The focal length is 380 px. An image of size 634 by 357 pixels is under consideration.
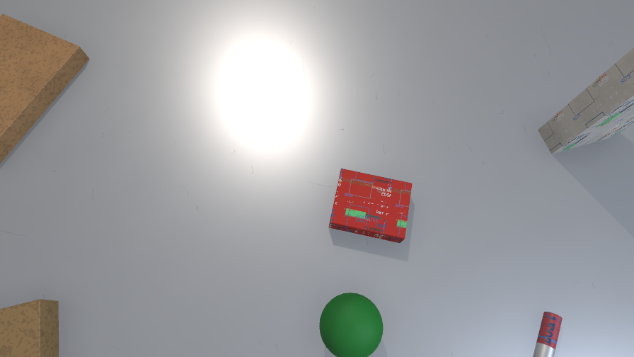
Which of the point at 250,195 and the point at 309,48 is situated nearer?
the point at 250,195

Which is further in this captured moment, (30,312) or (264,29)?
(264,29)

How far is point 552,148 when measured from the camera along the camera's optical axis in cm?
50.9

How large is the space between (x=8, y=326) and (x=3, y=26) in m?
0.42

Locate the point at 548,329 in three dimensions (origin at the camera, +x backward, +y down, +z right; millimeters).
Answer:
(-416, 166, 255)

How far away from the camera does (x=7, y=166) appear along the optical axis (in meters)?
0.49

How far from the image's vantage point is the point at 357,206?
0.45m

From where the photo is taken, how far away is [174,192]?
1.580 feet

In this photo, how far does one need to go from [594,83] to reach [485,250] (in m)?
0.23

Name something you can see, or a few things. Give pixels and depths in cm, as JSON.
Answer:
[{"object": "ball", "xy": [351, 326], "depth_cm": 36.6}, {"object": "box", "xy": [371, 205], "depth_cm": 45.3}]

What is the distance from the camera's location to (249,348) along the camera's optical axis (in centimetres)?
41.7

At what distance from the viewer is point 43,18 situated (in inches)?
22.81

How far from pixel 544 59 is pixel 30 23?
78.4 cm

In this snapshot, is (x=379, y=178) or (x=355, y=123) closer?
(x=379, y=178)

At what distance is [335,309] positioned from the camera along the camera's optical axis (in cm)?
38.0

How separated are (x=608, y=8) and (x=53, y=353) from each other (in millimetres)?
911

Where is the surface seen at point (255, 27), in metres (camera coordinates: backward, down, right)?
(-0.582, -0.232, -0.094)

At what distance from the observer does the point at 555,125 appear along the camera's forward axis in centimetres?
49.3
